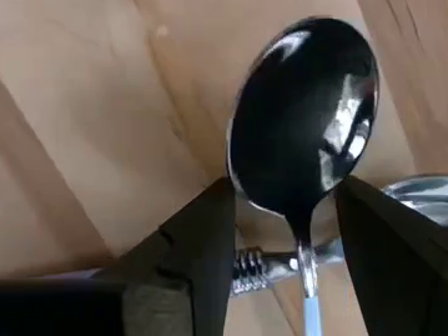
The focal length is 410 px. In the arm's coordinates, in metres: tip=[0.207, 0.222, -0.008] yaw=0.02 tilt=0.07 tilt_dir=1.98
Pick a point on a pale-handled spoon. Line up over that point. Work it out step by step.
Pale-handled spoon: pixel (303, 138)
Going straight down, the gripper lands at: (290, 194)
Error right in the image ≈ 0.001 m
Error up in the image ≈ 0.019 m
Image right, in the arm's axes = (cos(yaw), sin(yaw)) = (cos(0.02), sin(0.02)) = (1.000, 0.020)
Image up, in the arm's axes = (-sin(yaw), cos(yaw)) = (-0.020, 1.000)
Move = error right × image right + error up × image up = 0.001 × (1.000, 0.020) + 0.019 × (-0.020, 1.000) = (0.001, 0.019) m
Goal = tip + move = (0.207, 0.222) + (0.001, 0.019) = (0.208, 0.241) m
Length of the move = √(0.001² + 0.019²) = 0.019 m
Lined up before the move (within 0.02 m)? 0.019 < 0.02, so yes
